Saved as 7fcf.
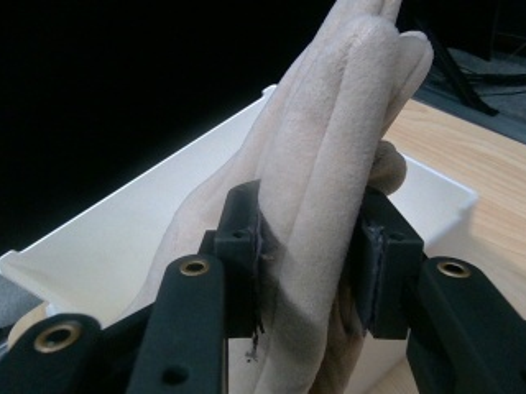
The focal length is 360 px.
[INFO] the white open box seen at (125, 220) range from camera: 33 centimetres
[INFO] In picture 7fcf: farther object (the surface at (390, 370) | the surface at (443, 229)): The surface at (390, 370)
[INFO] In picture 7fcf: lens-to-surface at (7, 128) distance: 51 centimetres
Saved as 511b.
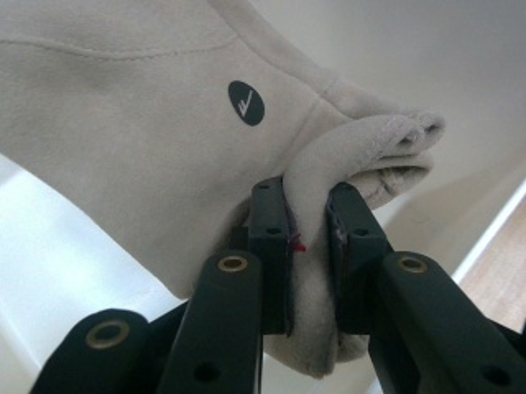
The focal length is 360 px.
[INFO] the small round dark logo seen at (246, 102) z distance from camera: 13 centimetres
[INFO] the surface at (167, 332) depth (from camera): 7 centimetres
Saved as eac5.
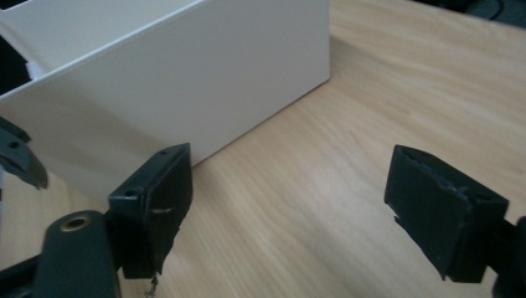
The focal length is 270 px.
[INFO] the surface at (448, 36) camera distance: 33 centimetres
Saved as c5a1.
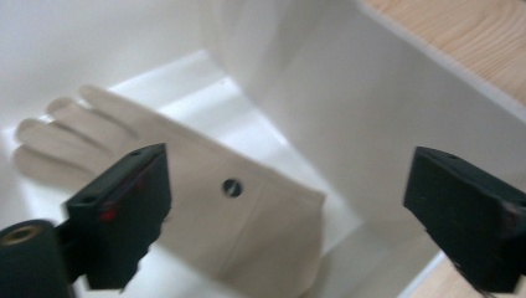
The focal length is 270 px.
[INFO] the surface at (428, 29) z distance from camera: 37 centimetres
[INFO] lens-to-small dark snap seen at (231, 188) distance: 20 centimetres
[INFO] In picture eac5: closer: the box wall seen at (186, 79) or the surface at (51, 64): The box wall seen at (186, 79)
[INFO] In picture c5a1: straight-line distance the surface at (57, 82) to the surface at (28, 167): 8 centimetres
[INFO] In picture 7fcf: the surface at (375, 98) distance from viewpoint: 8 centimetres
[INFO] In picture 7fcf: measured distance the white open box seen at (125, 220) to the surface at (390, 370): 26 centimetres
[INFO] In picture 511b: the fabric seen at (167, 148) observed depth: 11 centimetres
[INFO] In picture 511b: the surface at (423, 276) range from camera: 7 centimetres
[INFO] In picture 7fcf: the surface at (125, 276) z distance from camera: 36 centimetres
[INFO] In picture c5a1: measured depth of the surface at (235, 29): 24 centimetres
